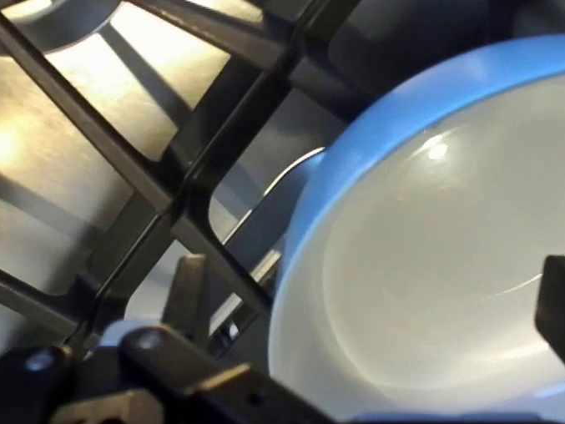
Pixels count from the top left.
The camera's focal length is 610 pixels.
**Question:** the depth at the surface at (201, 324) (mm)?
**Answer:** 135 millimeters

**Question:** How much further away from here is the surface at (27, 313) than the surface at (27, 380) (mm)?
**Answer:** 159 millimeters

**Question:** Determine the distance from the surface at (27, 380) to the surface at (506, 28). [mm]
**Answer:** 186 millimeters

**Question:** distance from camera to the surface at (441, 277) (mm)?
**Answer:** 255 millimeters

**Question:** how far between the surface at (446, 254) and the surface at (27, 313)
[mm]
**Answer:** 178 millimeters

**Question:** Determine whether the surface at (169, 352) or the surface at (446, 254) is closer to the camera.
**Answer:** the surface at (169, 352)

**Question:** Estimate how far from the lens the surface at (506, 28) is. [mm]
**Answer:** 211 millimeters

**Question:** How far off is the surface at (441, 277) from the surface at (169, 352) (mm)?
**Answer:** 168 millimeters

